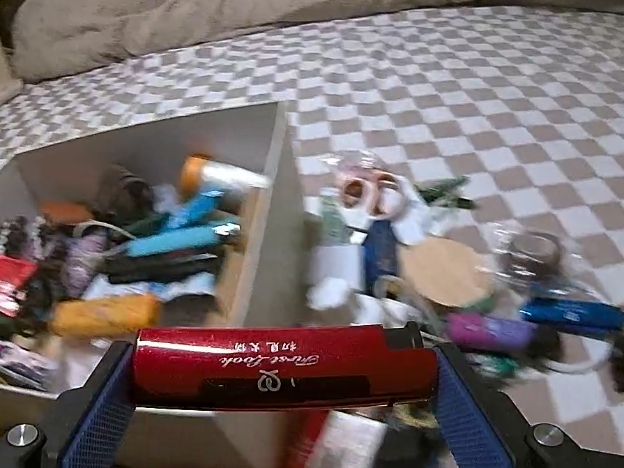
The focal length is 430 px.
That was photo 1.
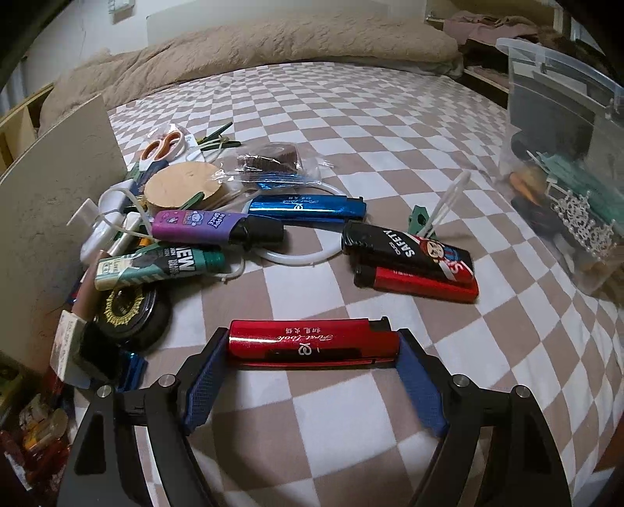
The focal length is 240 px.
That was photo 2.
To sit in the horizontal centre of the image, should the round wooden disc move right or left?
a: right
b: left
a
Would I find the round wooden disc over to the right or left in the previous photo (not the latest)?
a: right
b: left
a
